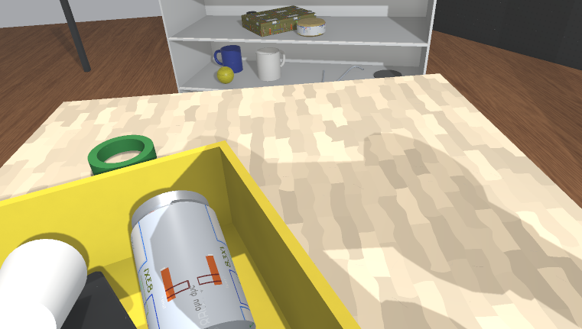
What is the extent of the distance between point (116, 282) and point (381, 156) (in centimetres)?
42.2

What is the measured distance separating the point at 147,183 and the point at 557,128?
6.952 ft

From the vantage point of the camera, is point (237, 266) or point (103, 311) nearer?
point (103, 311)

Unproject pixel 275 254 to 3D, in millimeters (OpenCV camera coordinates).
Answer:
(-14, 83, 365)

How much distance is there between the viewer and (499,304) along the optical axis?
409 millimetres

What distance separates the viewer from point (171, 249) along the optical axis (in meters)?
0.344

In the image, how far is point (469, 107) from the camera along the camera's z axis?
778 millimetres

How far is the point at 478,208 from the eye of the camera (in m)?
0.533

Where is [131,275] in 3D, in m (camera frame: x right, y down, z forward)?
(-0.184, 0.129, 0.456)

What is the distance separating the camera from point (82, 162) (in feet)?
2.217

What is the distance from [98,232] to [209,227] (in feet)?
0.520

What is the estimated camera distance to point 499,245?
0.477 meters

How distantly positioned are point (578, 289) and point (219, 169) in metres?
0.406

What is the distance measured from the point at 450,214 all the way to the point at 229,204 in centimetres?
28.6

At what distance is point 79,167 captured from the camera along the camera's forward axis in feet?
2.172

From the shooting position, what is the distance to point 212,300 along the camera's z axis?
31.9 centimetres

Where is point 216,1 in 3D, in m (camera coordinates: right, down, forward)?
(-0.269, -0.582, 1.434)

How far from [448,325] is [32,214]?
0.430 meters

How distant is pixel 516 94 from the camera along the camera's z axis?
2318mm
